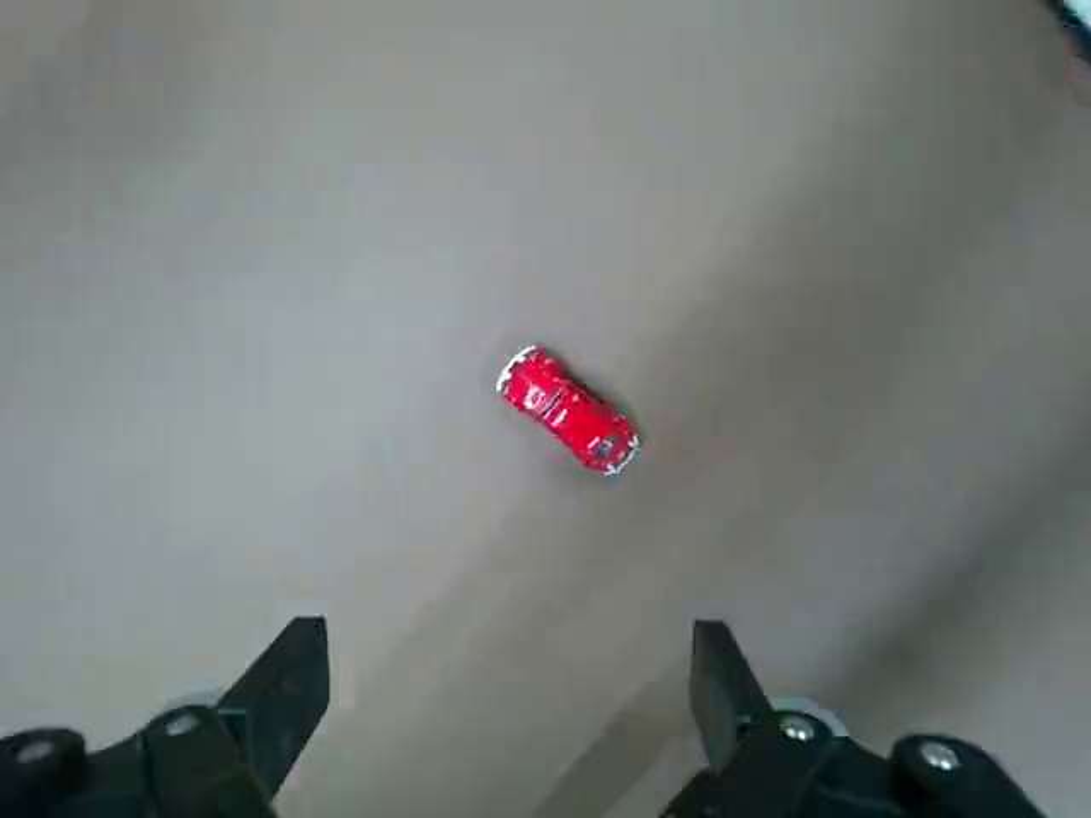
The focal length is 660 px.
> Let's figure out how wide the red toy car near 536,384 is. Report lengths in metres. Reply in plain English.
Edge to edge, the red toy car near 536,384 spans 0.039 metres.
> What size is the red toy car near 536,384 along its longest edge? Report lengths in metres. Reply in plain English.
In real life, the red toy car near 536,384 is about 0.117 metres long.
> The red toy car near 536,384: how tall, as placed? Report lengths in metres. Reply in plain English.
In this pose, the height of the red toy car near 536,384 is 0.031 metres.
